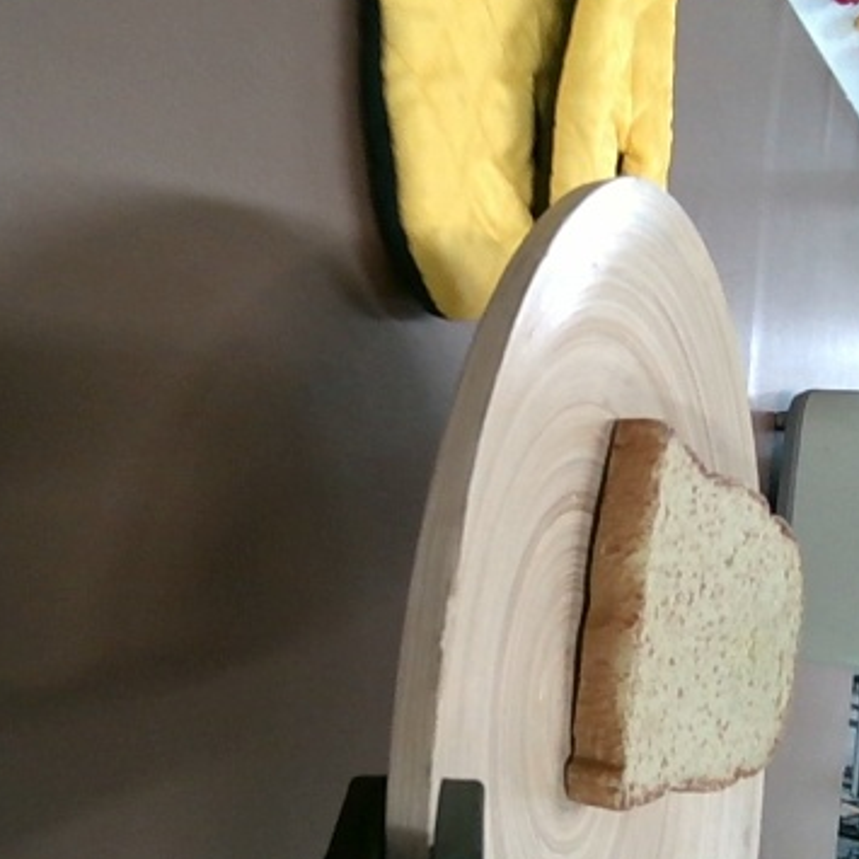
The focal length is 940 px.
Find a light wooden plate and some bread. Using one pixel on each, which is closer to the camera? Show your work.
Light wooden plate: pixel (606, 325), depth ≈ 26.2 cm
Bread: pixel (693, 615), depth ≈ 29.9 cm
Compare the depths: 26.2 < 29.9
Answer: light wooden plate
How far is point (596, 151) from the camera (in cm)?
36.2
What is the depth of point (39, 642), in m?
0.21
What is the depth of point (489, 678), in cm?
22.9
